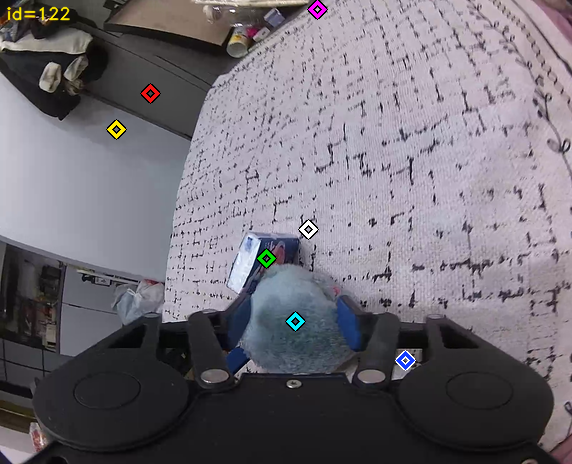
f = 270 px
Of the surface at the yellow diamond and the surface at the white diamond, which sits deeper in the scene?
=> surface at the yellow diamond
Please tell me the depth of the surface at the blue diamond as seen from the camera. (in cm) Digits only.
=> 15
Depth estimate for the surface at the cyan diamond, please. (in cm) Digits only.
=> 15
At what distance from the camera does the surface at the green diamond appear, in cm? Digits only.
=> 21
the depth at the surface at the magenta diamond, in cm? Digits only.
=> 35
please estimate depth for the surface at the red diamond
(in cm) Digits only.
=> 114
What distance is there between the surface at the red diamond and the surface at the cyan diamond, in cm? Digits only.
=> 150
